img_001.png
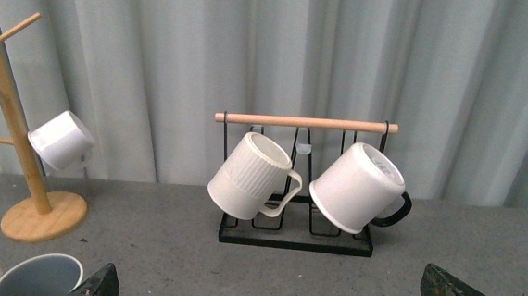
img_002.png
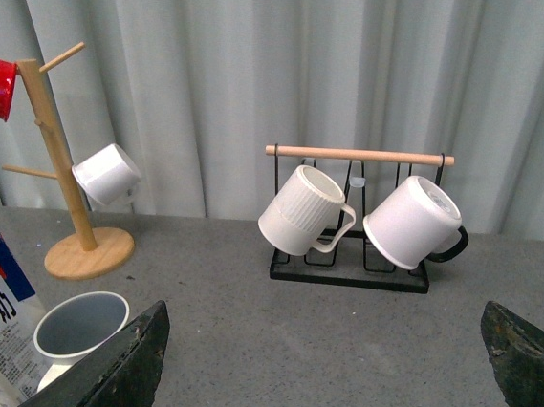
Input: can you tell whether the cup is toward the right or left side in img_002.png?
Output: Left.
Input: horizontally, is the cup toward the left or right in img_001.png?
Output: Left.
